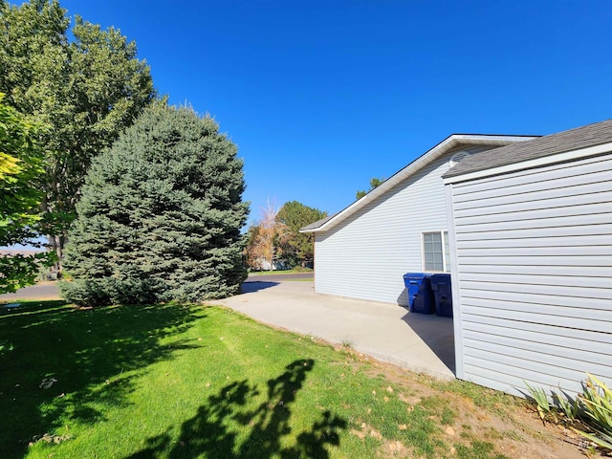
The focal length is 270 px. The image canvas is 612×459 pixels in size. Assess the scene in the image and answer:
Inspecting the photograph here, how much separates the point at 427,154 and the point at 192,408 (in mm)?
9087

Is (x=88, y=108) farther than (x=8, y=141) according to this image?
Yes

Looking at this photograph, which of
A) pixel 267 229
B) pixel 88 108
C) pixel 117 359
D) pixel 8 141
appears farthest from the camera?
pixel 267 229

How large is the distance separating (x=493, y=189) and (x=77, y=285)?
13028 mm

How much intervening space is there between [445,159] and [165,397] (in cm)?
959

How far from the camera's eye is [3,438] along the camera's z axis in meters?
2.82

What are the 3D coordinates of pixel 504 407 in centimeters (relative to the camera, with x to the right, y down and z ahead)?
(235, 212, 326)

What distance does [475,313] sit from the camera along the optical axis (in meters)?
3.86

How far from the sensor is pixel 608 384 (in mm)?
2844

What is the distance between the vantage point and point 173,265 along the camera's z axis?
36.6ft

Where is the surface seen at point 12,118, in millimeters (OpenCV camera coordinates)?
(-3934, -1495, 3689)

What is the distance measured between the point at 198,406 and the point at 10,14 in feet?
73.2

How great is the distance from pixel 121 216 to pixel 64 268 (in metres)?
3.10

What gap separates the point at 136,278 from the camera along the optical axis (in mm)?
10672

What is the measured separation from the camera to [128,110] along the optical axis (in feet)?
56.5

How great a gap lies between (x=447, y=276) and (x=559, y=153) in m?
5.50

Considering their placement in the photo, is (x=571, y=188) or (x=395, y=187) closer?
(x=571, y=188)

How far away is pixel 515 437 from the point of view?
2766 mm

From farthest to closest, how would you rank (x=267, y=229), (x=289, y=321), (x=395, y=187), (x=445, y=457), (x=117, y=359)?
(x=267, y=229)
(x=395, y=187)
(x=289, y=321)
(x=117, y=359)
(x=445, y=457)

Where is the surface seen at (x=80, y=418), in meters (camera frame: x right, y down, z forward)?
(-2.63, 2.21, 3.21)

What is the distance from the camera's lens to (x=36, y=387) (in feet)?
12.9

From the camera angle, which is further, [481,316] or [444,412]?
[481,316]

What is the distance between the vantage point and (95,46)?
16234mm
